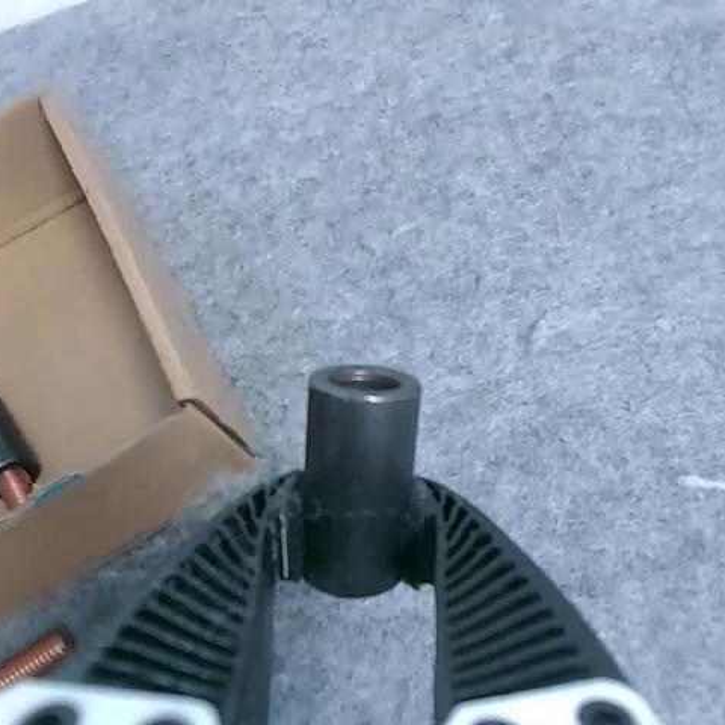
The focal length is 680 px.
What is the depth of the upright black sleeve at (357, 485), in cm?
11.4
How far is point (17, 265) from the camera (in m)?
0.277
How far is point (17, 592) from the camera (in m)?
0.201
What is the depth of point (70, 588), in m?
0.211
